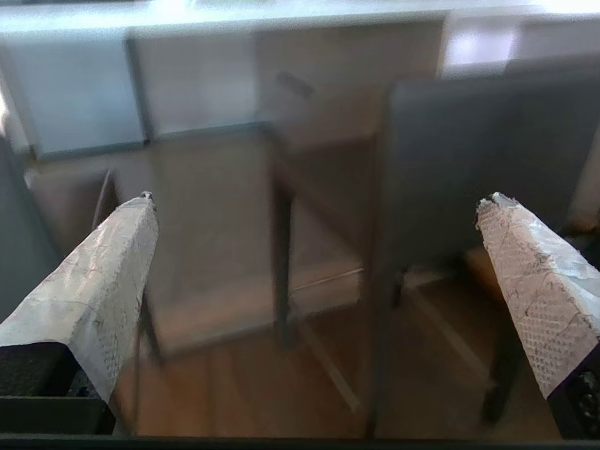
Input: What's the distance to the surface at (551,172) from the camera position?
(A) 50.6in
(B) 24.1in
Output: B
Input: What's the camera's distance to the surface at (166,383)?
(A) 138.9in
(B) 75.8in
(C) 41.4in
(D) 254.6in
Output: C
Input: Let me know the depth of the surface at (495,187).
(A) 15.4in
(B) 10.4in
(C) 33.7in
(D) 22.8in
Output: D
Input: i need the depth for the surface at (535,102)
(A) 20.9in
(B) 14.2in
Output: A
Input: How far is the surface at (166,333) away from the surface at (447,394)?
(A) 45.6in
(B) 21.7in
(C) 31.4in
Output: C
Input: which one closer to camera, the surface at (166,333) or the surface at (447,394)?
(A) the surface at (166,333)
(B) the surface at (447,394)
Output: B
